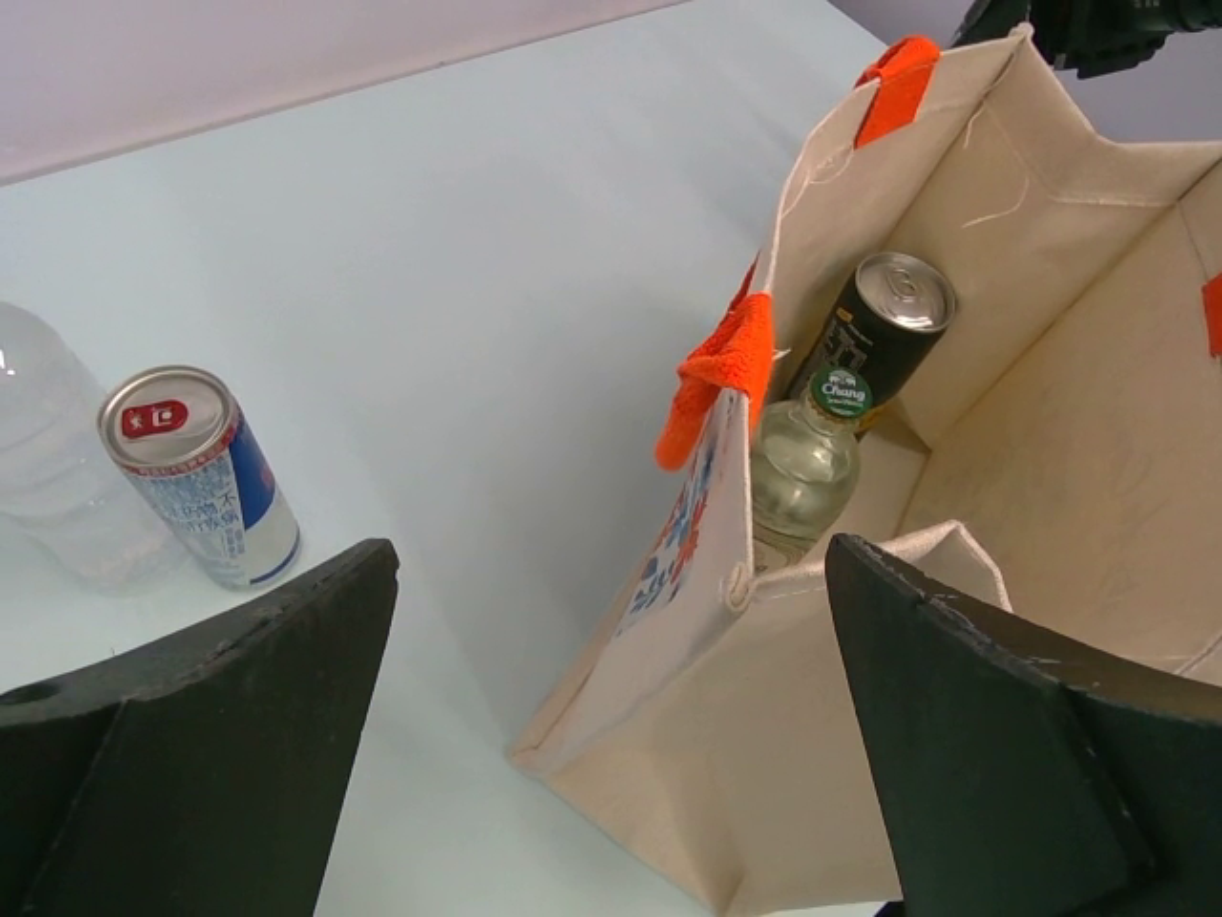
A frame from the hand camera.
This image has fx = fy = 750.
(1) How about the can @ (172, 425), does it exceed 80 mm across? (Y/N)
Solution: N
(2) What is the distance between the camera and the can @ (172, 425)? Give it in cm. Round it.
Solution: The depth is 30 cm.
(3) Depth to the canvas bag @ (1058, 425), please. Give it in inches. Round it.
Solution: I'd say 14 in.
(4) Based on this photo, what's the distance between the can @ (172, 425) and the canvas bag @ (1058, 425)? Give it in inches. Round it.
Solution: Somewhere around 16 in.
